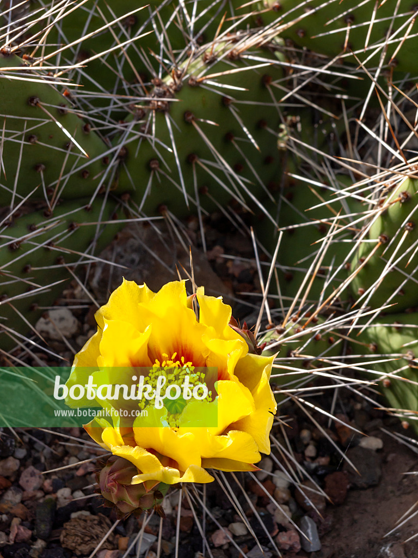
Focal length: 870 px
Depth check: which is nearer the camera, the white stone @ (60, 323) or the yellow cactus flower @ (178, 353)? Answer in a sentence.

In this photo, of the white stone @ (60, 323) and the yellow cactus flower @ (178, 353), the one closer to the camera is the yellow cactus flower.

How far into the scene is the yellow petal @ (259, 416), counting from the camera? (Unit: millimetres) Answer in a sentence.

The range from the camera to the yellow petal @ (259, 416) is 265 mm.

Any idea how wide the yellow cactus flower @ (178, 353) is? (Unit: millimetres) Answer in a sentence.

The width across the yellow cactus flower @ (178, 353) works out to 67 mm.

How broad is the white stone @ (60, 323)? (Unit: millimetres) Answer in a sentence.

The physical width of the white stone @ (60, 323) comes out to 14 mm.

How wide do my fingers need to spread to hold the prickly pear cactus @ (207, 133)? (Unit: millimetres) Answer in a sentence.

The prickly pear cactus @ (207, 133) is approximately 70 mm in width.

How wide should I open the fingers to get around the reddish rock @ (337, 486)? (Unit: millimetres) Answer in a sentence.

The estimated width of the reddish rock @ (337, 486) is 9 mm.

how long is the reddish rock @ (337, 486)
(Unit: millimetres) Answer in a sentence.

From one end to the other, the reddish rock @ (337, 486) is roughly 14 mm.

